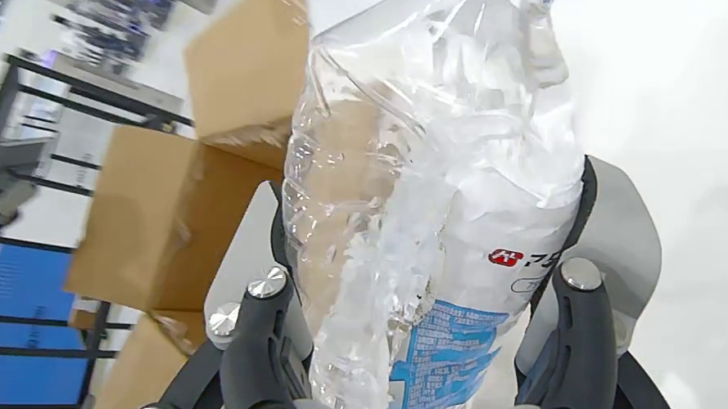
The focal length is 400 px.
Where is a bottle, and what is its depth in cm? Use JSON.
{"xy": [453, 180], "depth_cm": 8.4}
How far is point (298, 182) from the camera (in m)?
0.10
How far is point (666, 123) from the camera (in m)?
0.28
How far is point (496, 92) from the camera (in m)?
0.08
